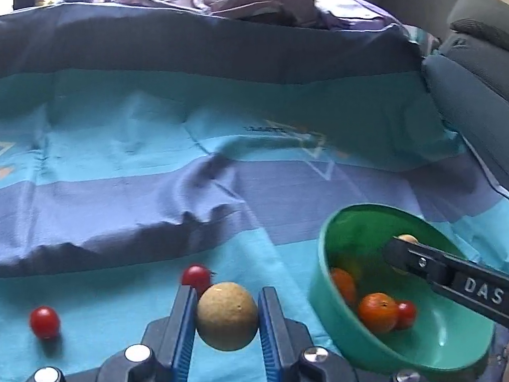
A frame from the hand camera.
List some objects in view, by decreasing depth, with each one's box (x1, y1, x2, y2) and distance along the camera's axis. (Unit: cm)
1. red cherry tomato: [181, 264, 212, 296]; 27.1 cm
2. red cherry tomato: [395, 300, 417, 330]; 26.5 cm
3. green plastic bowl: [310, 204, 494, 376]; 26.1 cm
4. red cherry tomato: [29, 306, 60, 339]; 20.2 cm

